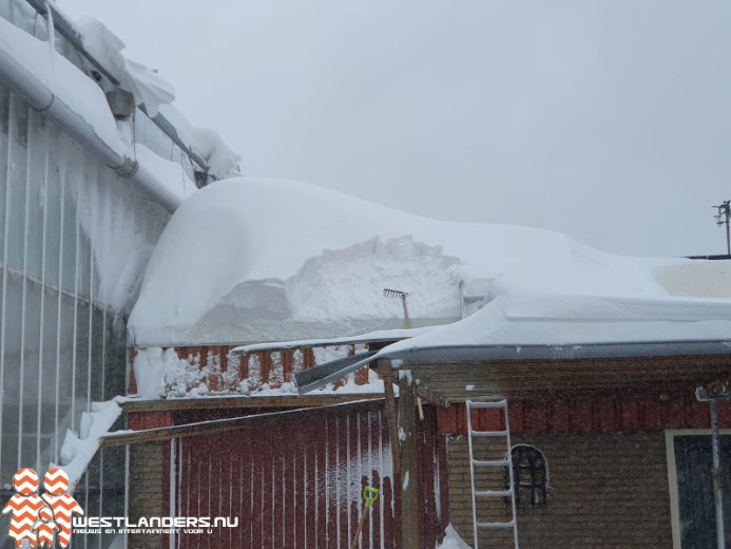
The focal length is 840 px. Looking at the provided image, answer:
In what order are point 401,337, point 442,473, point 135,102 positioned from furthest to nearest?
1. point 135,102
2. point 442,473
3. point 401,337

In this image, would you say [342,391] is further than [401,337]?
Yes

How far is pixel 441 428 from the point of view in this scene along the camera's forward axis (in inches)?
359

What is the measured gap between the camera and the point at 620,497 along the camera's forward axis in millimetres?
8672

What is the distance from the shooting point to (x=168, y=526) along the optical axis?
988cm

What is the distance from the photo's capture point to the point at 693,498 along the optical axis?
8.63 m

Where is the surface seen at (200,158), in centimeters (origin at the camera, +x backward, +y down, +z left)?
(-1523, -210, 300)

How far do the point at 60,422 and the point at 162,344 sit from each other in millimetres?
1566

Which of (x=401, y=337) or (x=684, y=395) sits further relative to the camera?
(x=684, y=395)

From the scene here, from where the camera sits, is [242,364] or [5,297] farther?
[242,364]

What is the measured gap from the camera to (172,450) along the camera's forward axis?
10.1 m

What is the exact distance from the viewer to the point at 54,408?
888 cm

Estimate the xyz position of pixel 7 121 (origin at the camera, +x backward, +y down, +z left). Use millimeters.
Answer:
(-8133, -1481, 3475)

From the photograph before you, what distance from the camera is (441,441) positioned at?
9500 mm

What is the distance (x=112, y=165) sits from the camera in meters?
10.2

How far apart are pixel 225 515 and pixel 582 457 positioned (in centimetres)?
419

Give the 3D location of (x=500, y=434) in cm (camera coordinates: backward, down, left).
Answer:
(-768, 147, -124)

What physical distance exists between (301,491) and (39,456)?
298 cm

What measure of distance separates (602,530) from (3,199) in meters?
6.83

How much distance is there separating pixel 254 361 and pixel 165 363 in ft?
3.73

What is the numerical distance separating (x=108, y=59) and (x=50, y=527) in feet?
18.8

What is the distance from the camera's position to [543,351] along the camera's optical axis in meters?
5.02

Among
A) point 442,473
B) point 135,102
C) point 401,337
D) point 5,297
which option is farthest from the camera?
point 135,102
